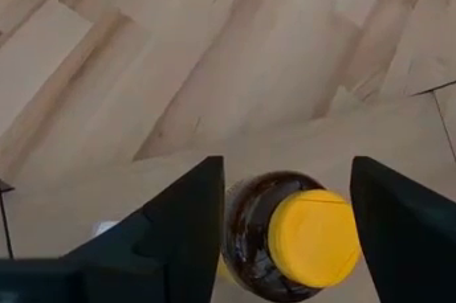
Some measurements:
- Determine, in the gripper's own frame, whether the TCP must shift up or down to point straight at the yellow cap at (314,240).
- down
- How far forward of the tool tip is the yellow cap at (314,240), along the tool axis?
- 8 centimetres
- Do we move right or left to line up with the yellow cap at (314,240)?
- right
